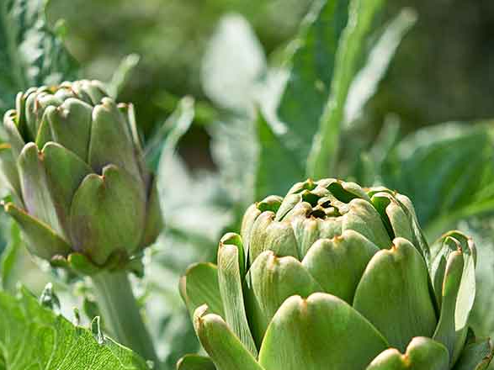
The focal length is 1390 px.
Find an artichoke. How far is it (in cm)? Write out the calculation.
Location: (335, 325)
Edge pixels: (199, 335), (469, 313)
Size in the image = sqrt((469 - 199)^2 + (335 - 313)^2) = 271 px
True size: about 9.2 cm
Distance from the camera = focal length * true size / size in the image = 1390 * 9.2 / 271 = 47.2 cm
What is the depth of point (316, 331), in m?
0.459
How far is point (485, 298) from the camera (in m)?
0.620
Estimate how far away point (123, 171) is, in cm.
54.8
